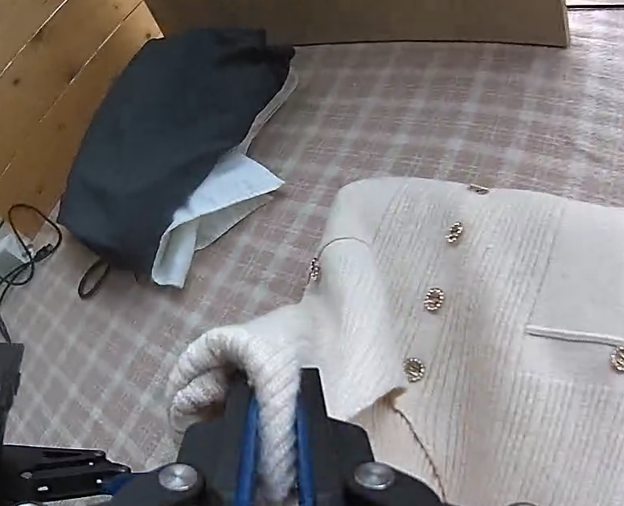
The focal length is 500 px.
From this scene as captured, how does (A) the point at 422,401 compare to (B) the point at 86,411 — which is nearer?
(A) the point at 422,401

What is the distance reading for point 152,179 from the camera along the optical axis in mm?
412

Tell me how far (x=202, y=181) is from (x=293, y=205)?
86 millimetres

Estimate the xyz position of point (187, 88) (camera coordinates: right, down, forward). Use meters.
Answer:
(-0.119, -0.161, 0.456)

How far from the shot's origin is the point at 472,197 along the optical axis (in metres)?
0.29

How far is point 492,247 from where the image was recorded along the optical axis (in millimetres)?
269

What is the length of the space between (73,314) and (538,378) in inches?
17.09

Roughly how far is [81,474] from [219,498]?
0.629 feet

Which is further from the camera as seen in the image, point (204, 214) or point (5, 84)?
point (5, 84)

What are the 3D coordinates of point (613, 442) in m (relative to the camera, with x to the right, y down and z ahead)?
(0.138, 0.084, 0.183)

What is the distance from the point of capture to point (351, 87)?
446mm

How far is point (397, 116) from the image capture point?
0.40 metres

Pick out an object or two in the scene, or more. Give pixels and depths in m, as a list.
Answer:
- cream cardigan (499,327): 0.244 m
- dark garment (162,150): 0.429 m

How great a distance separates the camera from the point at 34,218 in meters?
0.64

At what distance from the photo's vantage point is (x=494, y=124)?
34.4 centimetres

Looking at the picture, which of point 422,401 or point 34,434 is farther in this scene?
point 34,434

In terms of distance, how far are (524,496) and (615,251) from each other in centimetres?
13.2

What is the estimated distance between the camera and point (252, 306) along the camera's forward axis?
1.183ft
